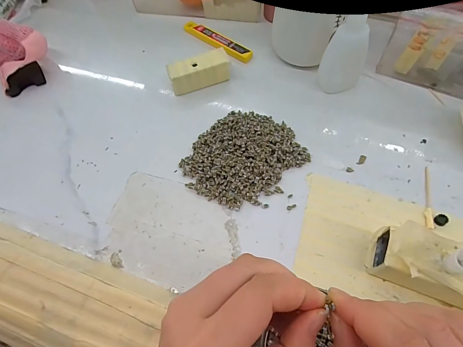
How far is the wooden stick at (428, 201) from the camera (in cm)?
24.2
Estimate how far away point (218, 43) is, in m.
0.34
